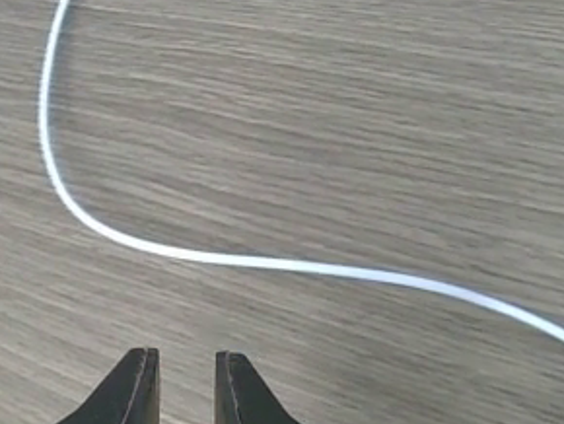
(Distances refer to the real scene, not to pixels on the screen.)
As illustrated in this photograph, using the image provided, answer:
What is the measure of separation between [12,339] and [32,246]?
3.5 cm

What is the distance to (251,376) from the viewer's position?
125 mm

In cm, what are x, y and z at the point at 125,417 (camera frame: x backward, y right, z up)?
(-10.2, -2.2, -2.8)

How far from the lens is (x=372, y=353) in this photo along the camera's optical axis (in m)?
0.223

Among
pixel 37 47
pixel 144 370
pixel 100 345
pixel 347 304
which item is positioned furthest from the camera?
pixel 37 47

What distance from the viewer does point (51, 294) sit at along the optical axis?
26.7 cm

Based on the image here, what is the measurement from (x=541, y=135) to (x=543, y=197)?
0.061 ft

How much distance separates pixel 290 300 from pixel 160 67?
10.2cm

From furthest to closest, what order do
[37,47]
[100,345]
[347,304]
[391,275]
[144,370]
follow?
[37,47] > [100,345] > [347,304] > [391,275] > [144,370]

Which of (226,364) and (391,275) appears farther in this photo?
(391,275)

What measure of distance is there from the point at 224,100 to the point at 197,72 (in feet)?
0.054

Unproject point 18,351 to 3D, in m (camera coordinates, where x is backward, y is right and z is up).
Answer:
(-0.265, -0.095, -0.050)

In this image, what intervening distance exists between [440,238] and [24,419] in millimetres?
153

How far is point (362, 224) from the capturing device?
0.236 meters

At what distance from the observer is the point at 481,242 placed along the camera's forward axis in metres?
0.223

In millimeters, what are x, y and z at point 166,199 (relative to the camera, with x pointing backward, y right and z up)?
(-262, -40, 4)

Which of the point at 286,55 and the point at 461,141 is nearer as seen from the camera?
the point at 461,141

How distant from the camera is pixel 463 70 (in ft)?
0.788

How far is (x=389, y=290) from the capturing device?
22.7 cm

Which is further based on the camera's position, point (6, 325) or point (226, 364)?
point (6, 325)

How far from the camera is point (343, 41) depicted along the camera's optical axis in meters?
0.257

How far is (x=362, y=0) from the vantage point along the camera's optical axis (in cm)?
25.9

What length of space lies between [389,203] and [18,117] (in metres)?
0.154
